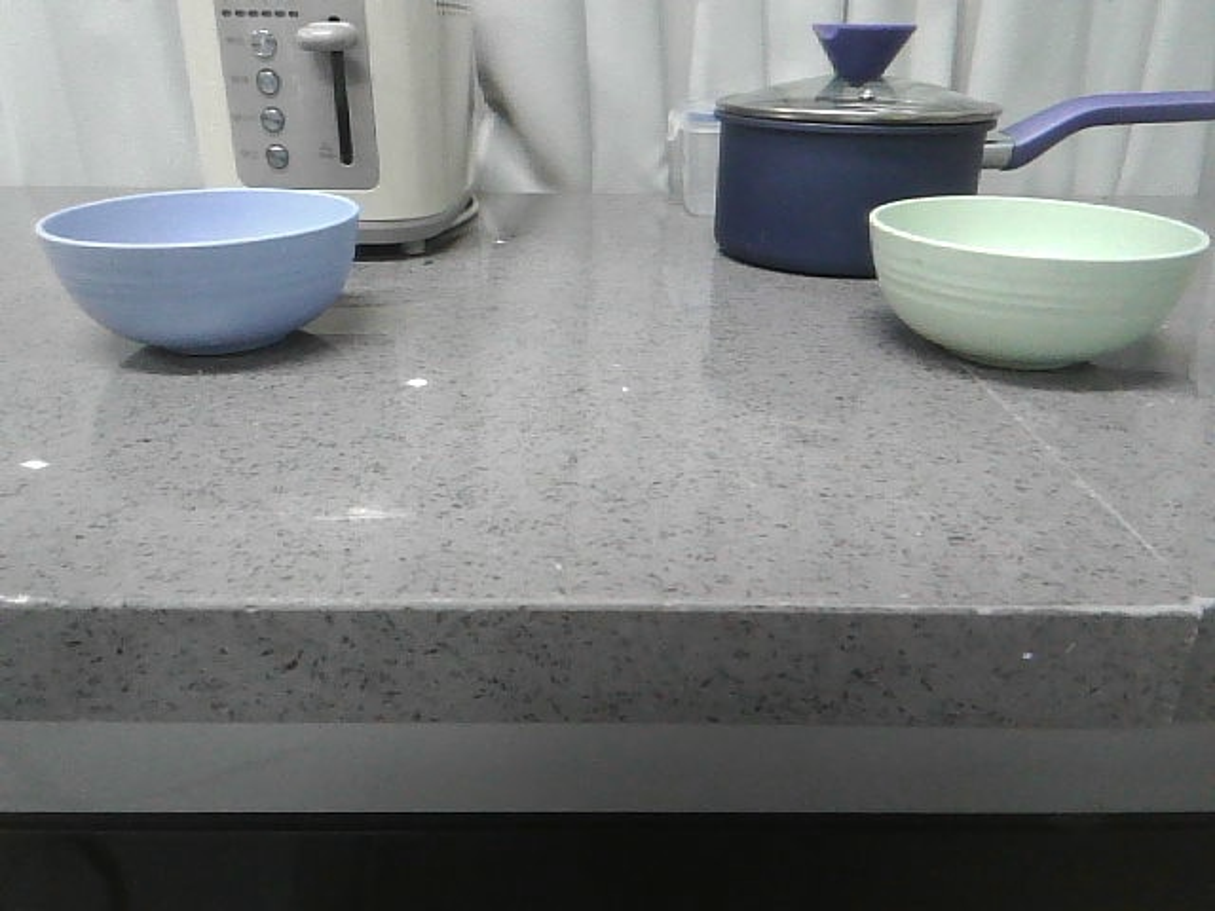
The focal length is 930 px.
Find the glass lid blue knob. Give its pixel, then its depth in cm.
(864, 55), 55.4 cm
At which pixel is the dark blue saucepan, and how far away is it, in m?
(803, 169), 0.528 m
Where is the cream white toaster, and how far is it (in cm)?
(363, 103), 54.2 cm
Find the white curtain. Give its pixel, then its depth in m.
(576, 95), 0.836 m
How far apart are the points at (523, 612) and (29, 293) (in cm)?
85.2
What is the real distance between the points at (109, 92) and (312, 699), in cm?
74.4
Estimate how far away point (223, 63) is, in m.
0.54
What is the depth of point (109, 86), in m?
0.80
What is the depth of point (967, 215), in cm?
47.2
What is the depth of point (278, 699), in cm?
25.5
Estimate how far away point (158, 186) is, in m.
0.83
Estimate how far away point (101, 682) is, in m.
0.25
